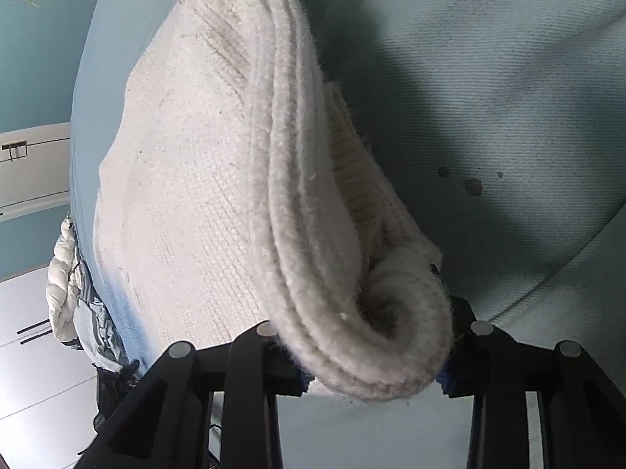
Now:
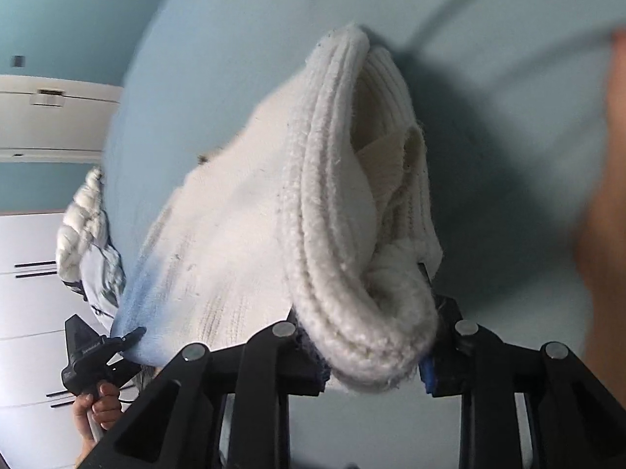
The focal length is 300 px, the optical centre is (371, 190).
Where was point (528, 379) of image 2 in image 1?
on the gripper
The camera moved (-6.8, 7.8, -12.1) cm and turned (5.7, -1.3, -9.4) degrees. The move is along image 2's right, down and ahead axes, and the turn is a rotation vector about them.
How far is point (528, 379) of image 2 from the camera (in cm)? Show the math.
In image 1: it moves with the camera, so can't triangulate
Estimated depth ~ 5.7 cm
